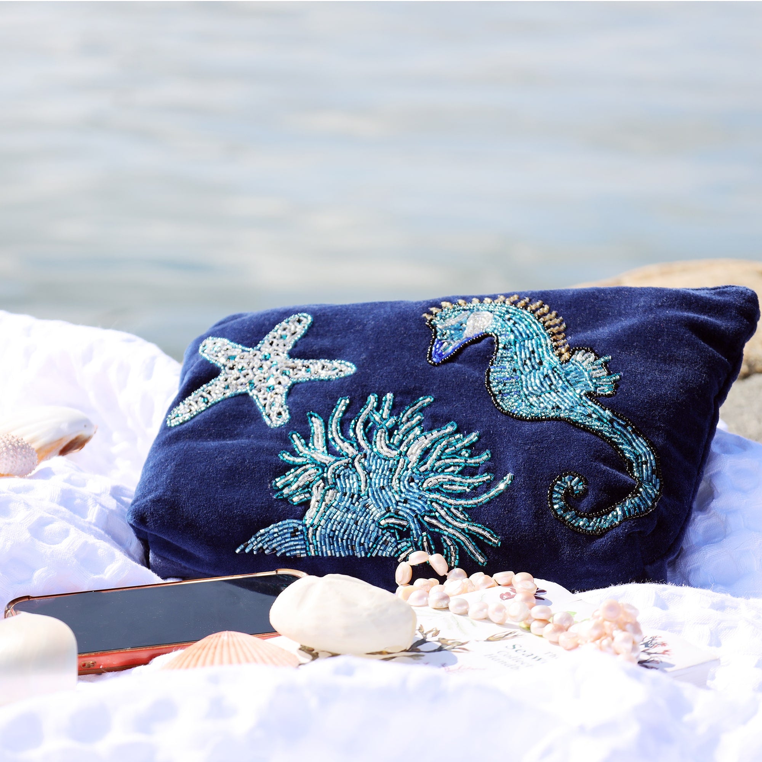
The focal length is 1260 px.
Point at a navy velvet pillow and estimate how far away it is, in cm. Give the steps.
Location: (444, 436)
Opposite edges: (142, 473), (723, 395)
Size in the image = √((723 − 142)² + (473 − 395)²) = 586 px
Actual size ≈ 30.0 cm
Depth = focal length × actual size / size in the image = 1260 × 30.0 / 586 = 64.5 cm
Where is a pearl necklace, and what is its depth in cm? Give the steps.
Location: (522, 607)
Opposite edges: (394, 573), (639, 639)
Size in the image = √((639 − 394)² + (639 − 573)²) = 254 px
Actual size ≈ 10.3 cm
Depth = focal length × actual size / size in the image = 1260 × 10.3 / 254 = 51.1 cm
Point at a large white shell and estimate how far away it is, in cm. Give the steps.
Location: (343, 616)
Opposite edges: (272, 605), (414, 627)
Size in the image = √((414 − 272)² + (627 − 605)²) = 144 px
Actual size ≈ 5.3 cm
Depth = focal length × actual size / size in the image = 1260 × 5.3 / 144 = 46.4 cm
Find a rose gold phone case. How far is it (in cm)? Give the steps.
Location: (144, 651)
Opposite edges: (4, 615), (304, 576)
Size in the image = √((304 − 4)² + (615 − 576)²) = 303 px
Actual size ≈ 11.8 cm
Depth = focal length × actual size / size in the image = 1260 × 11.8 / 303 = 49.1 cm
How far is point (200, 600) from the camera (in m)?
0.527
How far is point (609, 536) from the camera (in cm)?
60.7
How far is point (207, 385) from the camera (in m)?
0.708
